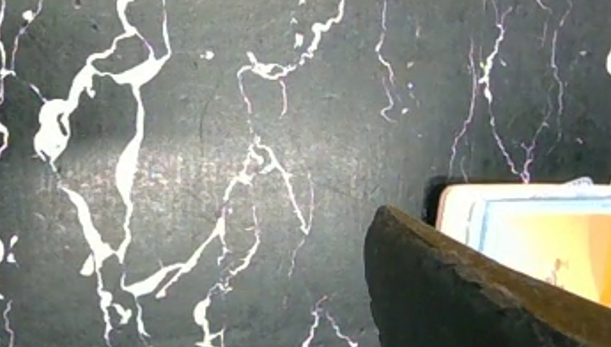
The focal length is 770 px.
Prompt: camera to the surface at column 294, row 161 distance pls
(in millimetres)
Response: 276 mm.

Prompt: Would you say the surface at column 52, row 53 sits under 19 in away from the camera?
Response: Yes.

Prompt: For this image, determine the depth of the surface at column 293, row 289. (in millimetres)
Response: 288 mm.

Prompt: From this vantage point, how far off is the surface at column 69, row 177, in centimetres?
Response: 24.8 cm.

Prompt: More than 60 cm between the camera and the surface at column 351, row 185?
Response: No.

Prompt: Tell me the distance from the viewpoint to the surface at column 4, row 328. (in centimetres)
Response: 25.2 cm.

